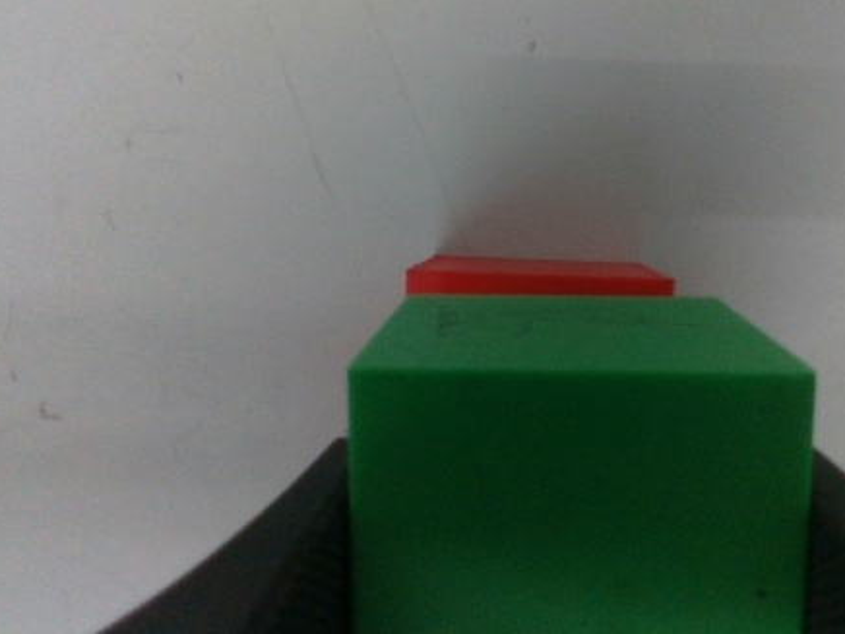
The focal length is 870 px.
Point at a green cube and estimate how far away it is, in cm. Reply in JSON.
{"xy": [580, 427], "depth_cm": 9.6}
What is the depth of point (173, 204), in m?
0.203
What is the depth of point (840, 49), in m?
0.206
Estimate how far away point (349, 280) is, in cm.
20.4
